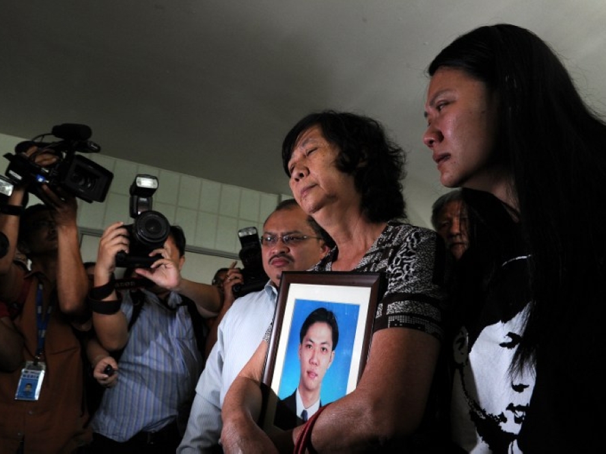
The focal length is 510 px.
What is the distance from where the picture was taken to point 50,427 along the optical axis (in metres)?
1.64

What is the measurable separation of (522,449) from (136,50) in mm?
2716

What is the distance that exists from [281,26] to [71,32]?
1113 mm

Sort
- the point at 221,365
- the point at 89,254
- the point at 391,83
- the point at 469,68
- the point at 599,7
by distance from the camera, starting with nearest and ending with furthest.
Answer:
the point at 469,68 < the point at 221,365 < the point at 599,7 < the point at 391,83 < the point at 89,254

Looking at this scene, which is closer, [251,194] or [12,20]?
[12,20]

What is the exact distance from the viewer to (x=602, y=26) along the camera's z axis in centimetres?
237

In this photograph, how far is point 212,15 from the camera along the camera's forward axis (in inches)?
96.2

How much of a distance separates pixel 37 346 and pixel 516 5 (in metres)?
2.38

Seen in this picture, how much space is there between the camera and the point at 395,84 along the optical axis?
2916 millimetres

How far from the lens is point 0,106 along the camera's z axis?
3.44 meters

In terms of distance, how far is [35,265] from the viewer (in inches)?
80.2

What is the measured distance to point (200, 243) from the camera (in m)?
4.50

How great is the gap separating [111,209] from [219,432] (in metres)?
3.21

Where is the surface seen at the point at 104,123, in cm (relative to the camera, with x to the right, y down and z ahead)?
(-139, -73, 353)

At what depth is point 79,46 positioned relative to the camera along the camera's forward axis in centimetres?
273

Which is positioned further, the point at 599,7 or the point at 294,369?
the point at 599,7

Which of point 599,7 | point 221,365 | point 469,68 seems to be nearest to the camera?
point 469,68

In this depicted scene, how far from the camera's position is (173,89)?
307 cm

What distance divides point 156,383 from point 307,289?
1140 mm

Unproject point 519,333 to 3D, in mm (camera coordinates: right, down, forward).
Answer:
(265, 131, 630)

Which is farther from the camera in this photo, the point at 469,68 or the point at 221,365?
the point at 221,365

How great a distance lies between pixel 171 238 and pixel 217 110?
1.30m

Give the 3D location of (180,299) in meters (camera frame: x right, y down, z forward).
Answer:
(-0.50, 0.30, 2.06)
